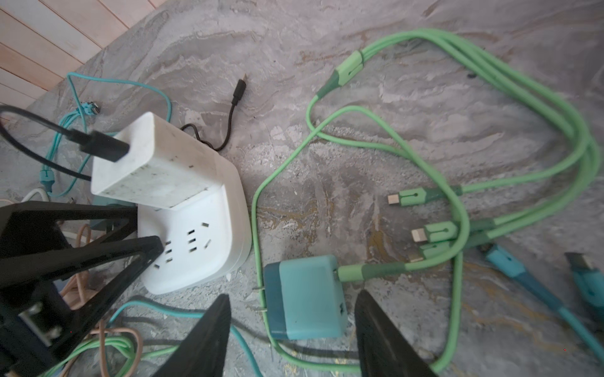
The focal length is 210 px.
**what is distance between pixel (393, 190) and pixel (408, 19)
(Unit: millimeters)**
~127 millimeters

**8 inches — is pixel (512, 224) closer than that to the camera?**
yes

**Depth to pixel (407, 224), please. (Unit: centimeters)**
~13.4 centimeters

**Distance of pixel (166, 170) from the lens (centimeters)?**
~12.3 centimeters

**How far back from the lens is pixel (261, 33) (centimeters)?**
~22.4 centimeters

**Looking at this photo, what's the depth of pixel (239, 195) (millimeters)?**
~177 millimeters

